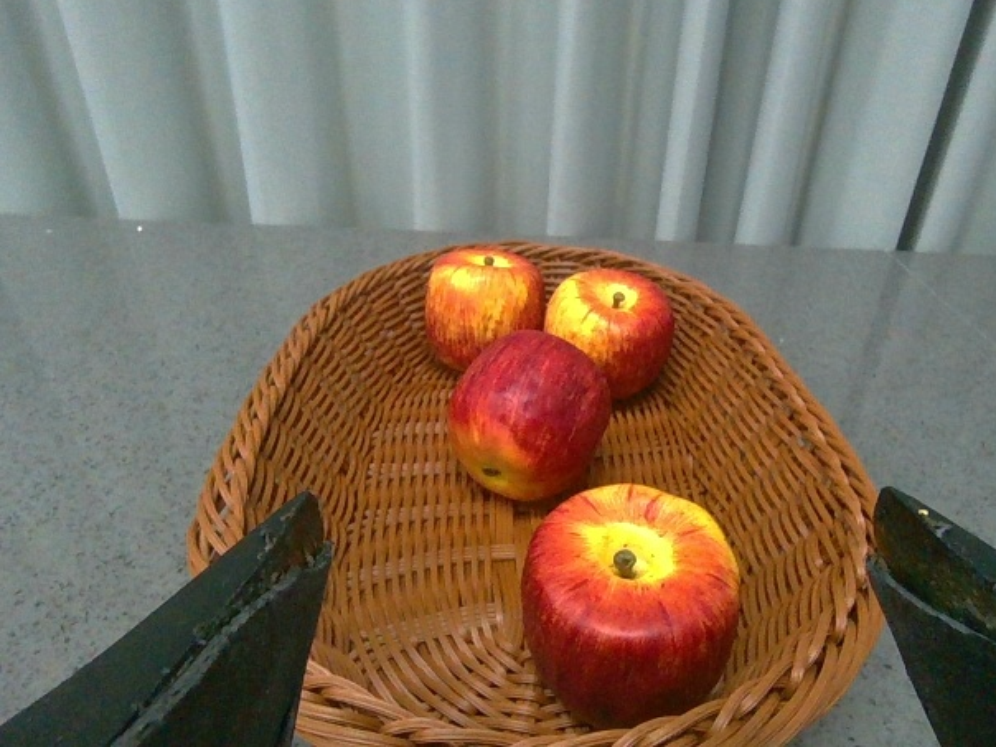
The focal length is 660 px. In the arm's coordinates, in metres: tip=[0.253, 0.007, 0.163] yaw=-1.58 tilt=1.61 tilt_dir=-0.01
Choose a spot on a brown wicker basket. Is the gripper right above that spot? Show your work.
Brown wicker basket: pixel (419, 655)
Where the gripper would land: below the picture
Offset right in the picture ≈ -0.042 m
Offset up in the picture ≈ 0.077 m
Picture right, in the arm's axes = (cos(yaw), sin(yaw)) = (cos(-1.58), sin(-1.58)) = (-0.009, -1.000)
Picture up, in the arm's axes = (-sin(yaw), cos(yaw)) = (1.000, -0.009)
Move = offset right * picture right + offset up * picture up = -0.042 * (-0.009, -1.000) + 0.077 * (1.000, -0.009) = (0.077, 0.041) m
New position = tip + move = (0.253, 0.007) + (0.077, 0.041) = (0.330, 0.048) m
Distance to move = sqrt(0.077^2 + 0.041^2) = 0.087 m
Lined up (within 0.02 m)? 0.087 >= 0.02, so no
